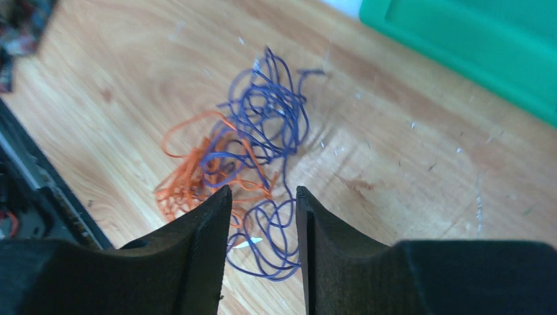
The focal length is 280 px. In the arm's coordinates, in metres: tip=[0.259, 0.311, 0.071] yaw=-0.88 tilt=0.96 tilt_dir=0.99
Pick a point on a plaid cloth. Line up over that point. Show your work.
Plaid cloth: pixel (23, 13)
Spot straight below the gripper: (301, 185)
Gap right in the picture ≈ -0.328 m
Gap up in the picture ≈ 0.191 m
Picture right, in the arm's axes = (cos(yaw), sin(yaw)) = (cos(-0.88), sin(-0.88)) = (0.637, -0.771)
Picture up, in the arm's axes = (-sin(yaw), cos(yaw)) = (0.771, 0.637)
Move = gap right × picture right + gap up × picture up = -0.328 × (0.637, -0.771) + 0.191 × (0.771, 0.637) = (-0.062, 0.375) m
New position = tip + move = (0.259, 0.311) + (-0.062, 0.375) = (0.197, 0.686) m
Distance to move = √((-0.062)² + 0.375²) = 0.380 m
Lined up before moving (within 0.02 m)? 0.380 ≥ 0.02, so no
